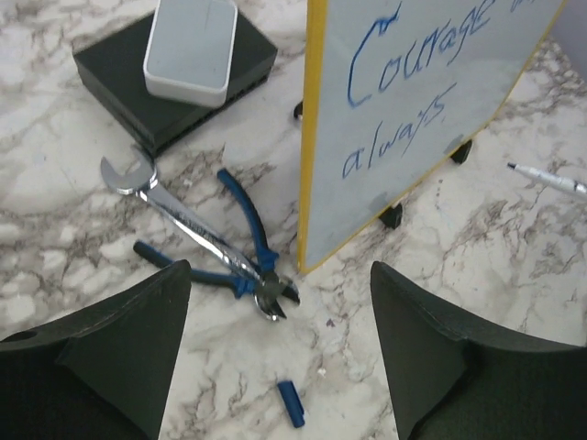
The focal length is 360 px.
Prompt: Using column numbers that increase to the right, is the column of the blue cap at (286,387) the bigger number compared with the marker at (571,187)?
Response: No.

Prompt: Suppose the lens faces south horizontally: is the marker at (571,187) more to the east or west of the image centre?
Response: West.

